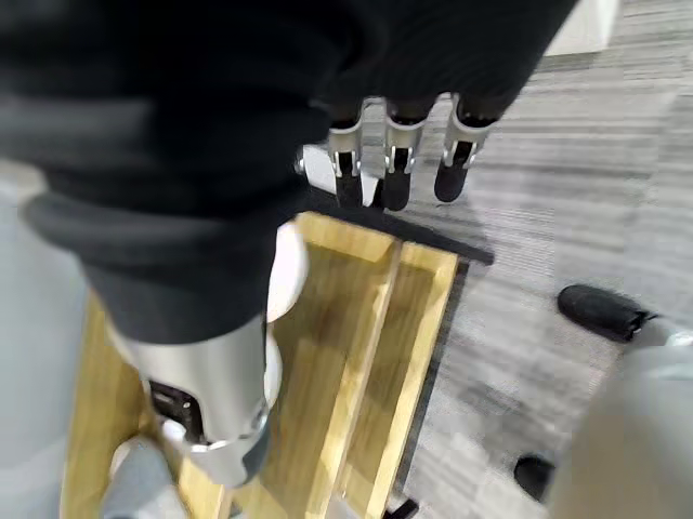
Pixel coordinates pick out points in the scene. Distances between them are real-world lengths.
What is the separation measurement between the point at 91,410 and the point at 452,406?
0.576 m

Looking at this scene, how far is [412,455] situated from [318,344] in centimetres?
38.9

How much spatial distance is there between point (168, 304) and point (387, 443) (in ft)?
2.149

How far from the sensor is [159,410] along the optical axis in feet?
0.204

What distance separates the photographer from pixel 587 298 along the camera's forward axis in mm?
506

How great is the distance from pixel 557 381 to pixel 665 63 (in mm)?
496

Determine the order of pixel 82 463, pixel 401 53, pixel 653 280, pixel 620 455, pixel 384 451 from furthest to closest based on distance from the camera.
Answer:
pixel 384 451
pixel 653 280
pixel 82 463
pixel 620 455
pixel 401 53

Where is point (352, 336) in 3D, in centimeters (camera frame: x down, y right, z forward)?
(8.0, 2.8, 44.2)

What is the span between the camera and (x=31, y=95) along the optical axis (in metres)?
0.038

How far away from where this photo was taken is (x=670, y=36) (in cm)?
46.9

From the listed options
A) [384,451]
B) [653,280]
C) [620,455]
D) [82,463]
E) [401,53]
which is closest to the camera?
[401,53]

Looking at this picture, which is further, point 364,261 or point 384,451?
point 384,451

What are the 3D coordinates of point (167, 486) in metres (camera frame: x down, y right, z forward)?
(0.228, -0.177, 0.366)

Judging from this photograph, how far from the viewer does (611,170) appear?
1.688 feet

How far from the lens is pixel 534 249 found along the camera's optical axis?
0.575m

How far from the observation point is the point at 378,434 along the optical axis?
62.1cm

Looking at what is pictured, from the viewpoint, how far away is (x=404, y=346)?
599 millimetres

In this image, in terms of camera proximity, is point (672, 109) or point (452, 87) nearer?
point (452, 87)

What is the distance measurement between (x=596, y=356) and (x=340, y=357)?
39.5 centimetres

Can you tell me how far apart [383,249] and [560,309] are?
334mm

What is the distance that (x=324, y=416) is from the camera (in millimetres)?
465

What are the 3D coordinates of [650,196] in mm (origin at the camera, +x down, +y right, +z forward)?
(-115, 460, 485)

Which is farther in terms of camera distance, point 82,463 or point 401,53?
point 82,463
